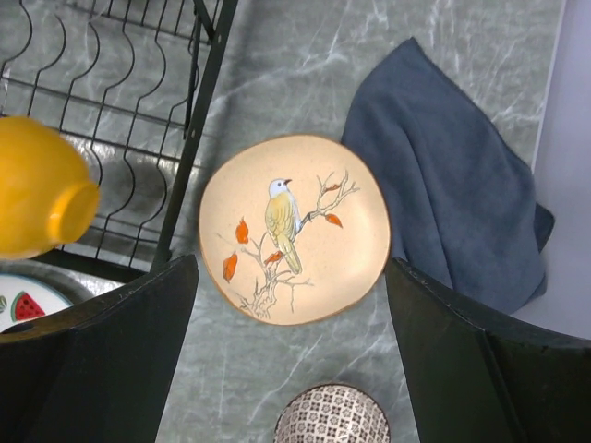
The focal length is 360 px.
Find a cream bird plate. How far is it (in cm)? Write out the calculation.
Pixel: (295, 231)
Opposite edges: (202, 255), (385, 204)
Size in the image = √((385 − 202)² + (255 − 204)²) = 190 px
Real size ≈ 20.1 cm
Depth = focal length × real size ÷ size in the image = 360 × 20.1 ÷ 190 = 38.1 cm
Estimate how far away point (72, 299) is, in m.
0.401
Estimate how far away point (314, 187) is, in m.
0.396
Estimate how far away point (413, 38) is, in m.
0.403
